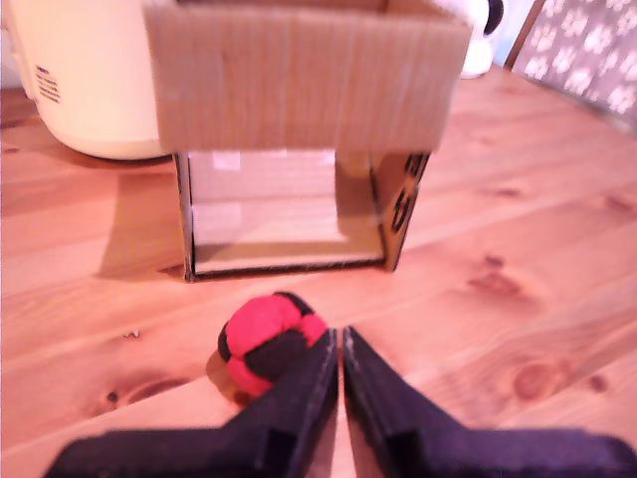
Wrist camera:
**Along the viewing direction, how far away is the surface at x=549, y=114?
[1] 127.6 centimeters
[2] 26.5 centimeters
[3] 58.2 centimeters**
[3]

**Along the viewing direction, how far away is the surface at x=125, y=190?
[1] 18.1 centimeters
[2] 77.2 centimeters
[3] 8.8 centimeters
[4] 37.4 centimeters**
[4]

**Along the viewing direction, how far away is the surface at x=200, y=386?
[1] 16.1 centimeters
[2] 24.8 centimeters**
[2]

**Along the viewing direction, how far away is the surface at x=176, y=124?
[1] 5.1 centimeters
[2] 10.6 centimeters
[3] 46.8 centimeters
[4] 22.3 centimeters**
[4]

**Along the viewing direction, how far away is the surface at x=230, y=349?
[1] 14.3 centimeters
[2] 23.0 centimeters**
[2]

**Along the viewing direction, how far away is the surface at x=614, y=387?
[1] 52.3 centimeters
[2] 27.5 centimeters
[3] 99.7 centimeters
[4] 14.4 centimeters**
[2]

